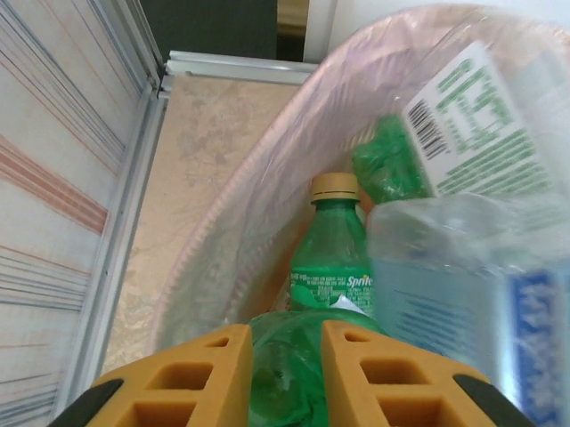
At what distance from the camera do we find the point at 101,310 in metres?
0.418

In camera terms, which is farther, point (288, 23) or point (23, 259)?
point (288, 23)

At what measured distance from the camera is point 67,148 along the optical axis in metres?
0.377

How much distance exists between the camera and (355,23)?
52.3cm

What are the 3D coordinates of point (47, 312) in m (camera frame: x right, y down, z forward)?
(-0.259, 0.112, 0.380)

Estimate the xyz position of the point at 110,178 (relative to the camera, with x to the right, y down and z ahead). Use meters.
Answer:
(-0.232, -0.045, 0.470)

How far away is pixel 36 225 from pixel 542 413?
40.8 cm

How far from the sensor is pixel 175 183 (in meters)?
0.457

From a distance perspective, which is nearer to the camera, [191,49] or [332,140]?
[332,140]

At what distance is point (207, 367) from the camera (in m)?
0.071

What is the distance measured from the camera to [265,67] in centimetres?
52.6

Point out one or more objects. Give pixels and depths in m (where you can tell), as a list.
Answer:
- Sprite bottle (331, 258): 0.177 m
- crushed green bottle (283, 382)

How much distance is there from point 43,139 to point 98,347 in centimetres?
24.1

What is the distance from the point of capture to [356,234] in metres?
0.185

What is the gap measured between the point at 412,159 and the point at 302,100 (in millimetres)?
69

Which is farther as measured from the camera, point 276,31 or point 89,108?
point 276,31

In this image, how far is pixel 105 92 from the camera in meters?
0.431

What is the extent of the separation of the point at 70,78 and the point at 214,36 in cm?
26.6
